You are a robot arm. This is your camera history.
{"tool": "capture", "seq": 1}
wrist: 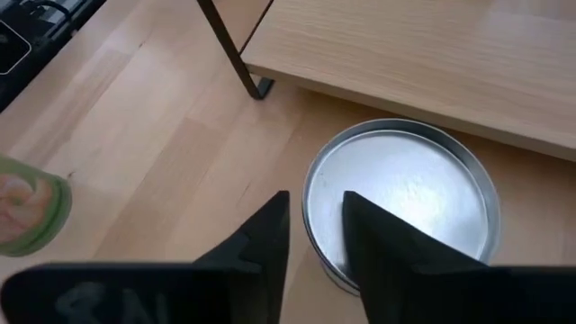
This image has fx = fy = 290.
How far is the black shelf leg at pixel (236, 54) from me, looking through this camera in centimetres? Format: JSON {"result_cm": 20.4}
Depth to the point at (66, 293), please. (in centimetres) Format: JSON {"result_cm": 3.4}
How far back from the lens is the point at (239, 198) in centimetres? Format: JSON {"result_cm": 21.6}
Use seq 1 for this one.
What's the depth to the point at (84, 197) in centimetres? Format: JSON {"result_cm": 23.4}
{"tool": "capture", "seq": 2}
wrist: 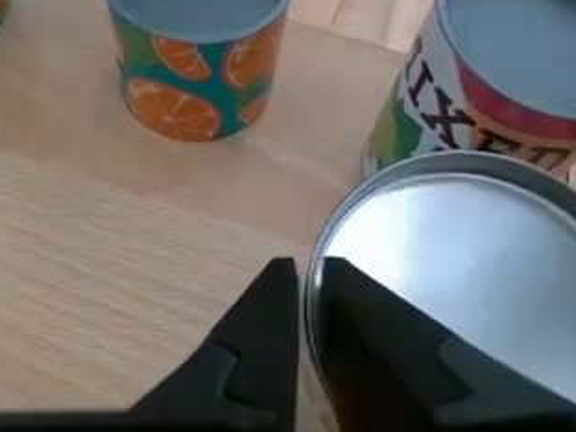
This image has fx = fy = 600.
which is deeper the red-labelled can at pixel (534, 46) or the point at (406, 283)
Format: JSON {"result": "red-labelled can at pixel (534, 46)"}
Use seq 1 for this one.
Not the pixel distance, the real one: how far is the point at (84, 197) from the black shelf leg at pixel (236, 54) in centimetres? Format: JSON {"result_cm": 16.6}
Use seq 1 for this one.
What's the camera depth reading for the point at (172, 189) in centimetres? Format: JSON {"result_cm": 22.6}
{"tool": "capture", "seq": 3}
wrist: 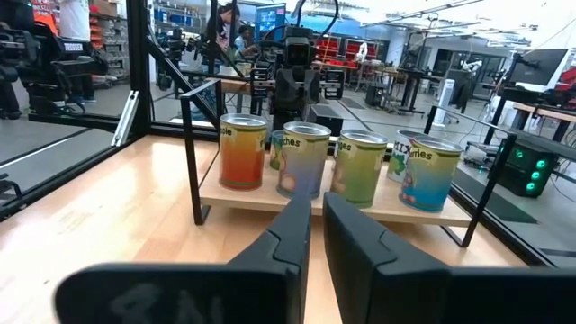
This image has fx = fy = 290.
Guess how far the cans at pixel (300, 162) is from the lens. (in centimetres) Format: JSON {"result_cm": 40.6}
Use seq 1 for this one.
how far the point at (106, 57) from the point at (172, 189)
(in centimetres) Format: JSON {"result_cm": 17.5}
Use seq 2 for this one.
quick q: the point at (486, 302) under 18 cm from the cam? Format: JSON {"result": true}
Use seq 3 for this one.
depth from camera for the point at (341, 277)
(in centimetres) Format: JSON {"result_cm": 8.4}
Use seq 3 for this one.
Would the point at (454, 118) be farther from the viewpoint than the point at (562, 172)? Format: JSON {"result": true}
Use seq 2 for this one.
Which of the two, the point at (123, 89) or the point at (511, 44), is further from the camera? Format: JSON {"result": "point at (123, 89)"}
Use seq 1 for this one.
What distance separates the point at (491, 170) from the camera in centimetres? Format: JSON {"result_cm": 20.1}
